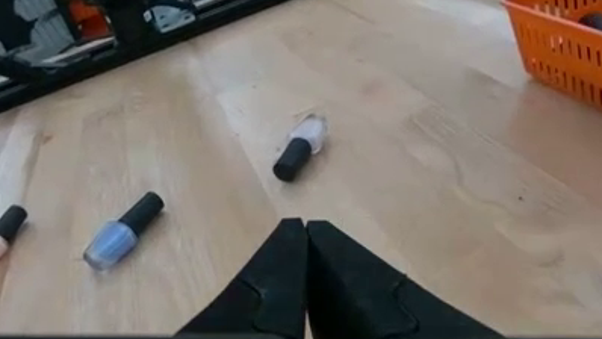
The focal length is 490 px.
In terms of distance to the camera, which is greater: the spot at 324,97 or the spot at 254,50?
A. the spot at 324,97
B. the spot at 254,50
B.

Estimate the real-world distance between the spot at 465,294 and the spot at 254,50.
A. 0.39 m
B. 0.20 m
A.

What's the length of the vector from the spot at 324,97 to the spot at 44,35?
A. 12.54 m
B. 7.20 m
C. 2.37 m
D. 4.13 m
C.

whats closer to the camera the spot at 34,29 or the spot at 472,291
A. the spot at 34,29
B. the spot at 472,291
B.

